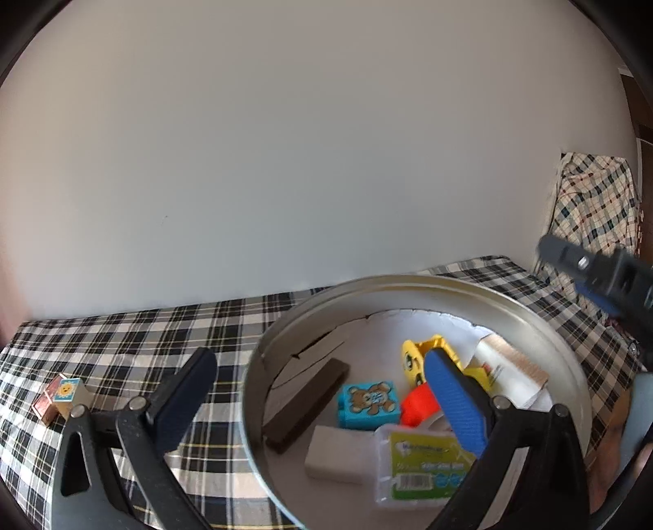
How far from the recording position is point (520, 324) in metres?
0.187

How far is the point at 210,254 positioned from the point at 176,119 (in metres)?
0.194

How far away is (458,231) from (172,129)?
47.2 centimetres

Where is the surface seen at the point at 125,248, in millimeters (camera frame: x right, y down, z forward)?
(-284, -46, 282)

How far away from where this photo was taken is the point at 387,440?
0.108 m

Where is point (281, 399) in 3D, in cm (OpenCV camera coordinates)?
(-3.1, 9.8, 18.5)

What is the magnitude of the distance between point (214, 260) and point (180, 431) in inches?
11.32

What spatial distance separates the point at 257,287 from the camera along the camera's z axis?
1.157ft

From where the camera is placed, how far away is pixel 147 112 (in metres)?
0.211

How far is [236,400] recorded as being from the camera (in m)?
0.196

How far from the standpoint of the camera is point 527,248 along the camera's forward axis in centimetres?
45.6

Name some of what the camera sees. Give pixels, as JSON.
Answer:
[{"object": "little box", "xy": [67, 395]}, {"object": "tin", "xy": [543, 326]}]

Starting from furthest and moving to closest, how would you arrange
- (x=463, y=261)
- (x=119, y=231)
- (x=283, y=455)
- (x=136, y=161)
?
(x=463, y=261) > (x=119, y=231) > (x=136, y=161) > (x=283, y=455)

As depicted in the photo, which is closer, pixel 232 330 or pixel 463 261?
pixel 232 330

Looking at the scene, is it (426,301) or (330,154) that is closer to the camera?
(426,301)

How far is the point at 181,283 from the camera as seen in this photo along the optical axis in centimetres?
32.4

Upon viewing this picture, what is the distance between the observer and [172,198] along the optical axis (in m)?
0.273

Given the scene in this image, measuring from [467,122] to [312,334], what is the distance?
401 millimetres
